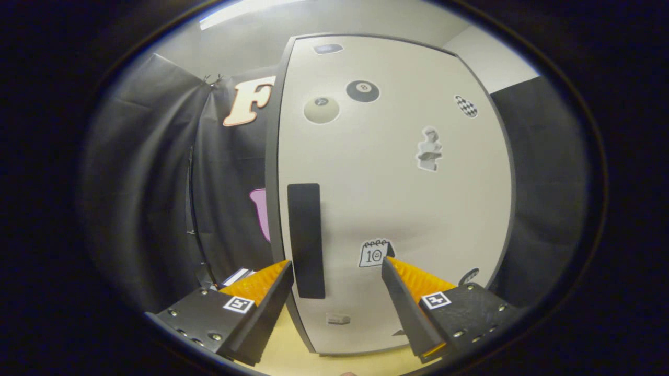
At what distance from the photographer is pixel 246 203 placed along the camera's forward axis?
0.627 m

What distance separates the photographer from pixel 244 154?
2.066 feet

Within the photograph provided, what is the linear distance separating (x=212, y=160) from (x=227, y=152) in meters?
0.088

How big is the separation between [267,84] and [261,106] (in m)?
0.165

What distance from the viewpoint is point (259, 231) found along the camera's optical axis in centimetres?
62.7

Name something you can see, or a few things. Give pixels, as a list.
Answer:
- cabinet door [397, 198]
- dark handle [306, 240]

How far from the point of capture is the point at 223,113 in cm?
61.6

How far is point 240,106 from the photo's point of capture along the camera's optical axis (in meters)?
0.624

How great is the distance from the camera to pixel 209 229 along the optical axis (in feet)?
1.964

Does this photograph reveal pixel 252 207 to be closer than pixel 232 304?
No

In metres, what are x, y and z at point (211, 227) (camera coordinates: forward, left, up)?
(0.601, 0.564, -0.170)

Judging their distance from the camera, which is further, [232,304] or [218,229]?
[218,229]

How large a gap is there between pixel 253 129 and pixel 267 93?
0.230 m

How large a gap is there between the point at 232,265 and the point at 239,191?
1.284 feet

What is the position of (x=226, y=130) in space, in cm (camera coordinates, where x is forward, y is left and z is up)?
(62.1, 51.6, 34.0)

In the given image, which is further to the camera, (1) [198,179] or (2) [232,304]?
(1) [198,179]

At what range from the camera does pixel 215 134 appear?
614 mm

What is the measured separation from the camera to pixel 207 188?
1.995 ft
